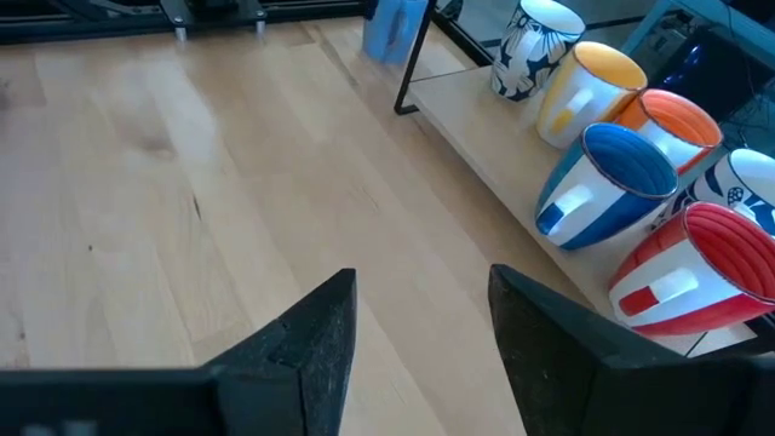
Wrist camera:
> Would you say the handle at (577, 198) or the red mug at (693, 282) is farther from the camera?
The handle.
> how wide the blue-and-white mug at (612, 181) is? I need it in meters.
0.079 meters.
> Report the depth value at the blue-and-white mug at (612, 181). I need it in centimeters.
30.6 centimeters.
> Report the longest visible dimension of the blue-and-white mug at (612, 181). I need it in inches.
4.8 inches.
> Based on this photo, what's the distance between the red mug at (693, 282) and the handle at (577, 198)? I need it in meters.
0.098 meters.
